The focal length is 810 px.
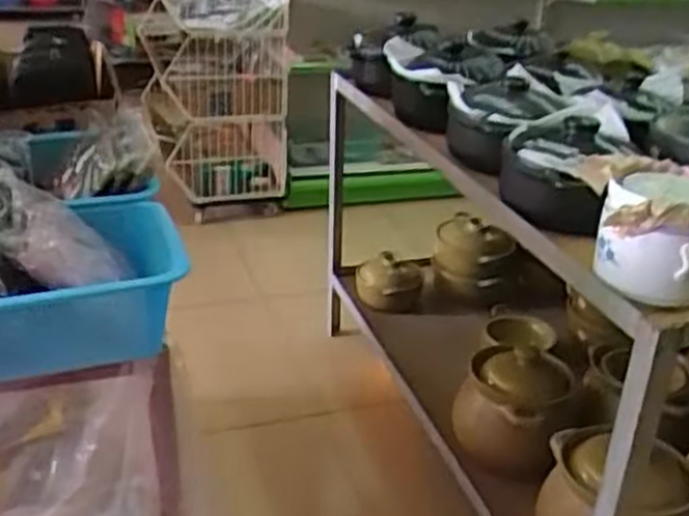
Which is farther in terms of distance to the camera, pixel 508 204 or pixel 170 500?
pixel 508 204

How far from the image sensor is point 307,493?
1.761 metres

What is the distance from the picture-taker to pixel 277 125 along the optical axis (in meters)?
2.607

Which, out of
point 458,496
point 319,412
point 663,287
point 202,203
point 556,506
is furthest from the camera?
point 202,203

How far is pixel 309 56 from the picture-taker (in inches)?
99.40

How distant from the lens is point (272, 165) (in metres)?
2.872

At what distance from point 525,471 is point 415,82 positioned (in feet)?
2.383

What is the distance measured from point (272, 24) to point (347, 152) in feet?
1.670

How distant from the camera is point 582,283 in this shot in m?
0.999

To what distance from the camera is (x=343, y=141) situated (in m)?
2.703

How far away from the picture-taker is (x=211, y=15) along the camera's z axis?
257.2 cm

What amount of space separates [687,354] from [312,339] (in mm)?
1040

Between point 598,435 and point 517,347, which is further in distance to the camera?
point 517,347

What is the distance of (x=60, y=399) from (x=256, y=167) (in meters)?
1.506

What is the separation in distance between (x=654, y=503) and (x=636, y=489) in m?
0.030

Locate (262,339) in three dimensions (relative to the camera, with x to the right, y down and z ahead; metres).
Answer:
(-0.225, 0.222, 2.212)

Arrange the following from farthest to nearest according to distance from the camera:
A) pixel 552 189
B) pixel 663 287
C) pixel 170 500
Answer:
pixel 552 189 → pixel 663 287 → pixel 170 500

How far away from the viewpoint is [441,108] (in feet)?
4.825

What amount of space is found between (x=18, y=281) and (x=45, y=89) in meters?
0.557

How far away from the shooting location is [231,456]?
5.959 feet

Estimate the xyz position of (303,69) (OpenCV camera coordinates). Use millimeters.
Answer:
(-129, -593, 2551)

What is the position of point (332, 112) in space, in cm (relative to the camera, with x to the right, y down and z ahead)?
(-3.8, -46.7, 259.3)

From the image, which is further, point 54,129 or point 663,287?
point 54,129
